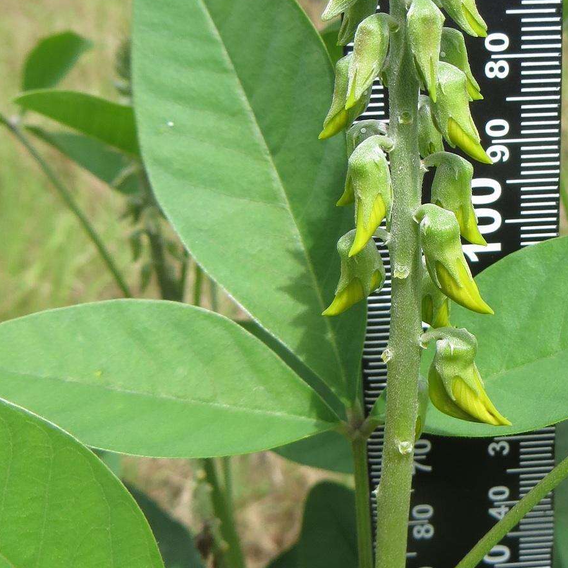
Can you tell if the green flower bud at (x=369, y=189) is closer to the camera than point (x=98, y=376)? yes
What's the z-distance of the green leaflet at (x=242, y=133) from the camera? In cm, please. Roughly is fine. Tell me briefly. I'd estimate 20 cm.
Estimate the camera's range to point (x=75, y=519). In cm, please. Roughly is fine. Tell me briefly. I'd estimate 15 cm.
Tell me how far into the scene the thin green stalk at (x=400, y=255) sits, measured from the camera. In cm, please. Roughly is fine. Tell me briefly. About 16 cm.
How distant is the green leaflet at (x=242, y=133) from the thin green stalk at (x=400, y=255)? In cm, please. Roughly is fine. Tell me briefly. Close to 5 cm.
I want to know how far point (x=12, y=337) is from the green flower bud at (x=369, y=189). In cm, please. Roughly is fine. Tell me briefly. roughly 6 cm
